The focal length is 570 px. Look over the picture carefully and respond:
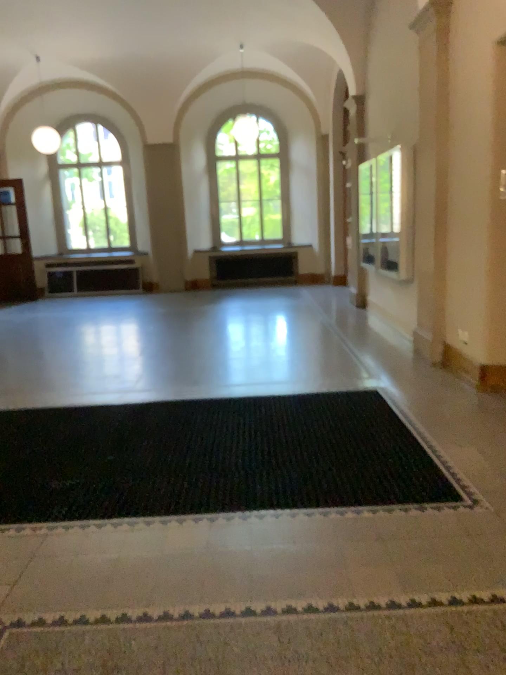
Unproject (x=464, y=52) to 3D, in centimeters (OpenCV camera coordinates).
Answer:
(175, -229, 469)

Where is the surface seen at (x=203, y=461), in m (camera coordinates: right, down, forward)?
(-0.31, 0.82, 3.57)

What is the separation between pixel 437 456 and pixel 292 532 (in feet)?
3.94

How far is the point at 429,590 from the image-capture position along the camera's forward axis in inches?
87.3

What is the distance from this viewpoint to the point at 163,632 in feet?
6.74

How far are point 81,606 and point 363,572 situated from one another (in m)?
1.14

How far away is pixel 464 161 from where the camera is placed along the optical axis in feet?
15.5

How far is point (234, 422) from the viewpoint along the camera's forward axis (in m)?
4.30

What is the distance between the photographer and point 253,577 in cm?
234

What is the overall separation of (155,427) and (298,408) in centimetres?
112

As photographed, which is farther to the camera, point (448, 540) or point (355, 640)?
point (448, 540)

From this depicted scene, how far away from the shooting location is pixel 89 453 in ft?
12.4

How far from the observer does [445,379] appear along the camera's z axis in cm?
496

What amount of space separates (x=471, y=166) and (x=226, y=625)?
392cm

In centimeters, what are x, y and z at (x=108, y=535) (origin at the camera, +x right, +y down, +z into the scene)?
(-69, 99, 274)

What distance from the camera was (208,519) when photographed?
9.34 ft

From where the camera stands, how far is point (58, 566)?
249 centimetres

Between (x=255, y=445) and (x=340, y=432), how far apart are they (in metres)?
0.60

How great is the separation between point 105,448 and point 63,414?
2.99 ft
